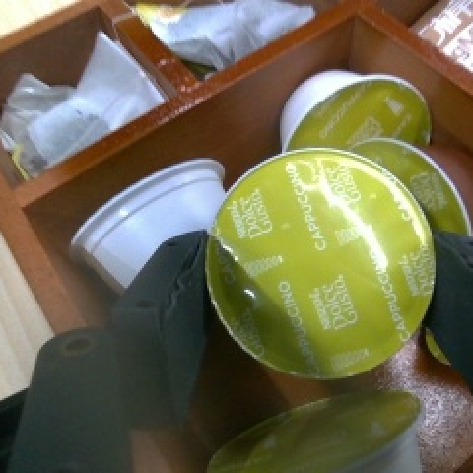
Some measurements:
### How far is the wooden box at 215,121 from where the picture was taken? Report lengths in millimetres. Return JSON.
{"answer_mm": 136}

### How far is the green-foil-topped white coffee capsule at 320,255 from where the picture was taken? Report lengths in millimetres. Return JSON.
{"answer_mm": 86}

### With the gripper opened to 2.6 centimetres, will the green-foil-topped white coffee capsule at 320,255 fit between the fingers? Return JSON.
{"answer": false}

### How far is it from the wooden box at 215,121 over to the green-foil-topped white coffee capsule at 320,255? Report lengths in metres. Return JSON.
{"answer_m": 0.070}

